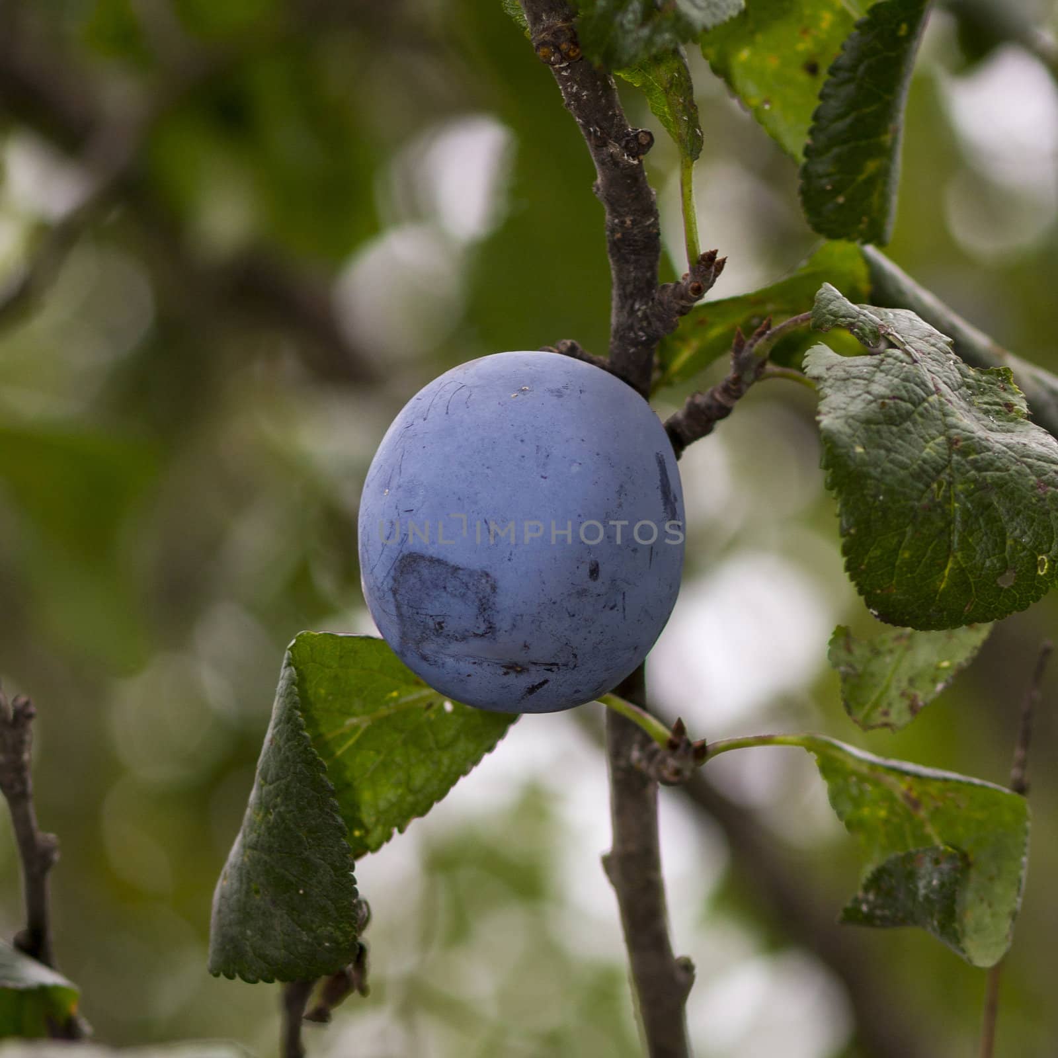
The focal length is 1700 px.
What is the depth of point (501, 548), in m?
0.19
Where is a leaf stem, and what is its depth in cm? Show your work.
Location: (689, 209)
Edges: (685, 155), (693, 267)
Apparent size = sqrt((693 - 685)**2 + (267 - 155)**2) = 112 px
Real size ~ 1.3 cm
Distance from the camera = focal length * real size / apparent size = 1700 * 1.3 / 112 = 19.7 cm
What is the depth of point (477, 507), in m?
0.19
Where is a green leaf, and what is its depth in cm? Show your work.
Location: (333, 800)
Edges: (244, 978), (403, 666)
Apparent size = sqrt((403 - 244)**2 + (978 - 666)**2) = 350 px
Real size ~ 4.2 cm
Distance from the camera = focal length * real size / apparent size = 1700 * 4.2 / 350 = 20.4 cm
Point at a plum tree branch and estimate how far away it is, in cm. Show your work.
Location: (632, 363)
Edges: (565, 0), (661, 1052)
Apparent size = sqrt((661 - 565)**2 + (1052 - 0)**2) = 1056 px
Real size ~ 12.4 cm
Distance from the camera = focal length * real size / apparent size = 1700 * 12.4 / 1056 = 20.0 cm
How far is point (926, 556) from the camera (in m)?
0.17
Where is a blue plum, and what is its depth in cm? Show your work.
Location: (522, 533)
Edges: (506, 711), (541, 352)
Apparent size = sqrt((541 - 506)**2 + (711 - 352)**2) = 361 px
Real size ~ 4.1 cm
Distance from the camera = focal length * real size / apparent size = 1700 * 4.1 / 361 = 19.3 cm
